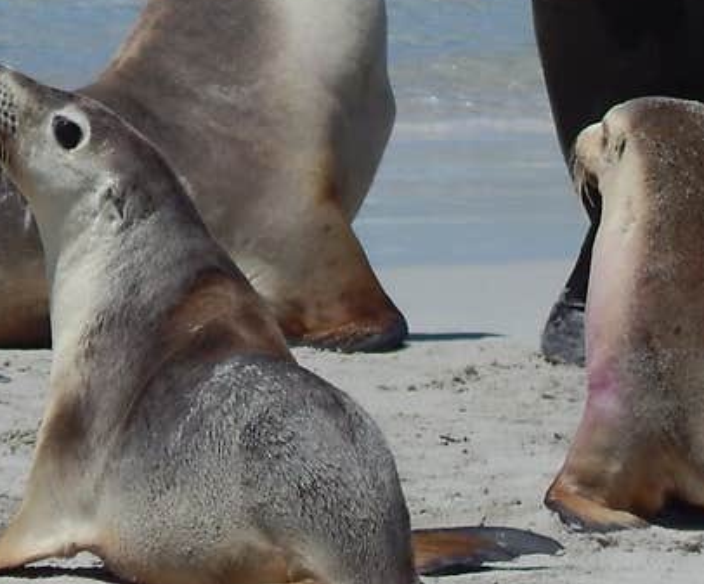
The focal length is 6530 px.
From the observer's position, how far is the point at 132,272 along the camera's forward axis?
506 inches

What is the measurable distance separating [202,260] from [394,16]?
2011 cm

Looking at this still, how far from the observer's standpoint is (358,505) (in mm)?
11335

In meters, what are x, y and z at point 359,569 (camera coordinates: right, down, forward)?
(0.01, 0.48, 11.27)

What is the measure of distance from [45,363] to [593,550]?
4.99 m

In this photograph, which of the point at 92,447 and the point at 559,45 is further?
the point at 559,45

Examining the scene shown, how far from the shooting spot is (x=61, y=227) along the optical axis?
43.2 feet

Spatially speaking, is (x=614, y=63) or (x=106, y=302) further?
(x=614, y=63)

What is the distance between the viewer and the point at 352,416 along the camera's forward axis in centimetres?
1174

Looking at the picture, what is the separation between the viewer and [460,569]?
1206 centimetres

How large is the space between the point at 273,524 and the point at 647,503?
6.67 ft

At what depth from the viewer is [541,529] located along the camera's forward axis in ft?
42.8

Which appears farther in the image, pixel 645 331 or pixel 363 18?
pixel 363 18

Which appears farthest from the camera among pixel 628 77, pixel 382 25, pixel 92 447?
pixel 382 25

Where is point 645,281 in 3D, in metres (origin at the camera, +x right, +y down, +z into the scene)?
(0.62, -0.02, 13.68)

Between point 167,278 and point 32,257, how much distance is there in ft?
17.8

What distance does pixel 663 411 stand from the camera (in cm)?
1338

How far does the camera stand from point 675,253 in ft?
44.9

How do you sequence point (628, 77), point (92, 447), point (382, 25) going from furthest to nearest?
point (382, 25) → point (628, 77) → point (92, 447)

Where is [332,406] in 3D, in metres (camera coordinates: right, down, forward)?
(-0.04, 0.21, 11.72)

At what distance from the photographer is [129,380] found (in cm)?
1242

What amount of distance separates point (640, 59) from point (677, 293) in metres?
3.30

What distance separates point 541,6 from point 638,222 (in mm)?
3372
